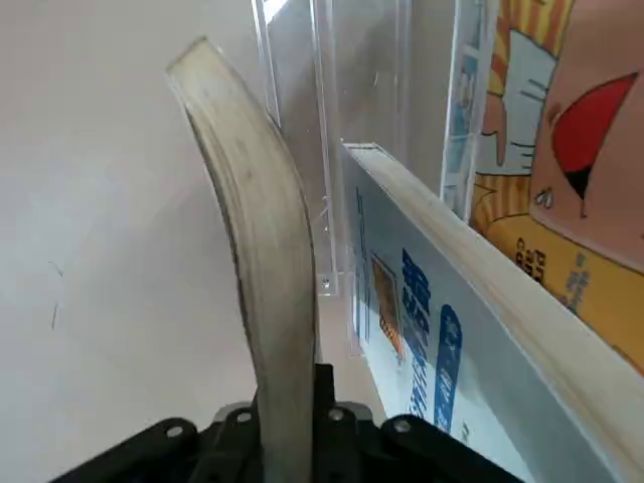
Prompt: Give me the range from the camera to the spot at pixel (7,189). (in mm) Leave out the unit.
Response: 373

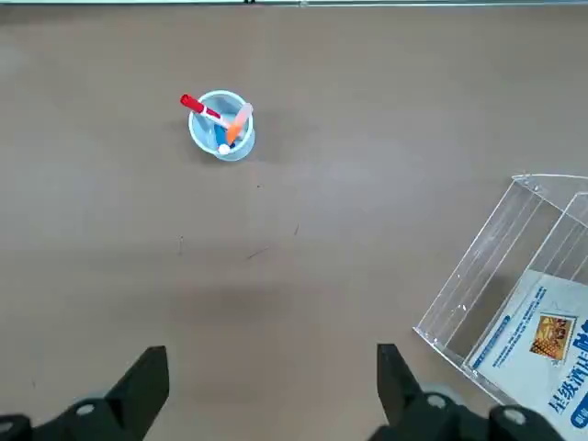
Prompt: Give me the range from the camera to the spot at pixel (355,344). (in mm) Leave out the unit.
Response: 612

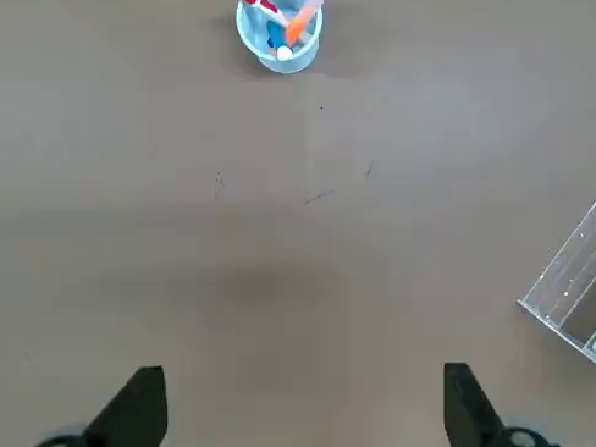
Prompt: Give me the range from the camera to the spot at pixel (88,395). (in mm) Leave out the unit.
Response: 676

